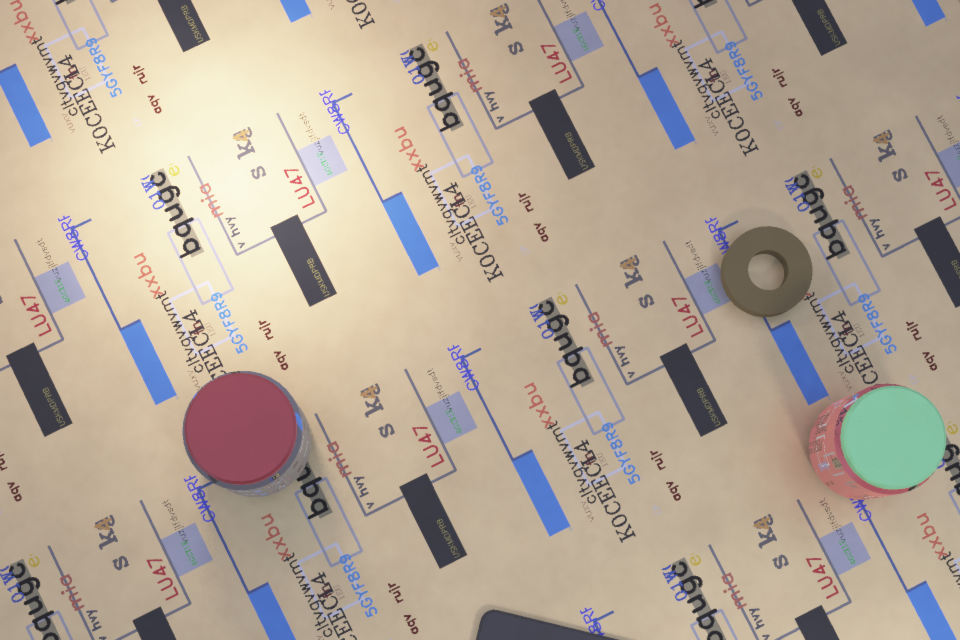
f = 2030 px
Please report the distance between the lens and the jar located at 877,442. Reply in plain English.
1.48 metres from the camera.
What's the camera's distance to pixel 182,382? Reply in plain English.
That's 1.59 metres.
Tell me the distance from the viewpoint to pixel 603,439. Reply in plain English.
1.60 metres or so.
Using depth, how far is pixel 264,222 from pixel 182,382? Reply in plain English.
It comes to 0.14 metres.
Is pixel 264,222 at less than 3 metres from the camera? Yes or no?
yes
